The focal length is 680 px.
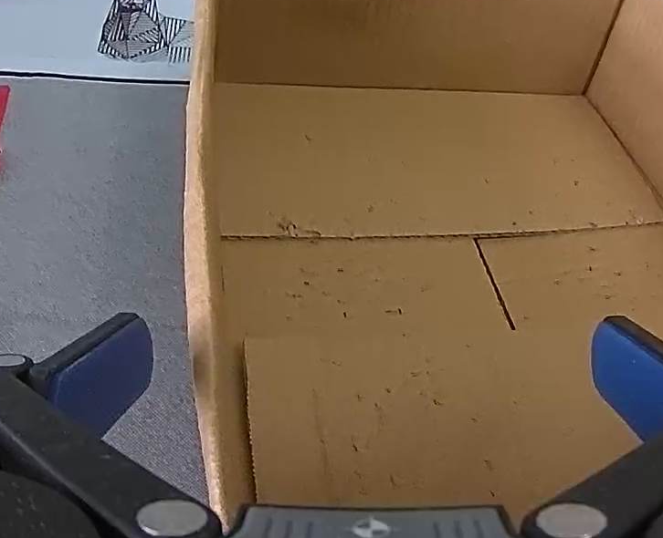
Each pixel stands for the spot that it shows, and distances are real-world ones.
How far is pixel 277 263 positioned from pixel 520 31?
0.224m

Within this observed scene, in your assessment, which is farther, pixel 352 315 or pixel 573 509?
pixel 352 315

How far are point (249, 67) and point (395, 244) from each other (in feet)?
0.503

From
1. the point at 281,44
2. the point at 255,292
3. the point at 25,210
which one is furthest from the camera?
the point at 281,44

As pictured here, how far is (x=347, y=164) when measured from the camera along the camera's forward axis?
375mm

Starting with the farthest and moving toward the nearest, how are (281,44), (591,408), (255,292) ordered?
(281,44), (255,292), (591,408)

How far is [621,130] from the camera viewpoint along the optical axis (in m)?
0.420

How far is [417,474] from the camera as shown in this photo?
0.257m

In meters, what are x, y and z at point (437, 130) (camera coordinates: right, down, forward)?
(0.065, -0.084, 0.406)

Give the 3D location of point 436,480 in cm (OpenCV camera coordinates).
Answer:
(3.9, 8.4, 25.7)

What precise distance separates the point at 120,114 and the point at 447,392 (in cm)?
27.6

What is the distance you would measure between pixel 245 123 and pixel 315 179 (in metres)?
0.061

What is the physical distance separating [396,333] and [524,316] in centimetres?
6.6

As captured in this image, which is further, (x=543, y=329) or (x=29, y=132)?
(x=29, y=132)

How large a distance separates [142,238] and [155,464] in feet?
0.434

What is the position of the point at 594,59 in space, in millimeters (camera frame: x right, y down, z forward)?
(182, -142, 431)

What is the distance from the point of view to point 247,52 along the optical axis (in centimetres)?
39.7

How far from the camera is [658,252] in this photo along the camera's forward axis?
0.355m

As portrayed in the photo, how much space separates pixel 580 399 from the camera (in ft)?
0.937

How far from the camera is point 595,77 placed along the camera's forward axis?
44.1cm

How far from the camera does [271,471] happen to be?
9.82 inches

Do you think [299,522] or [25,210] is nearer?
[299,522]

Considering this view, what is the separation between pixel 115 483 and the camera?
2.80 inches
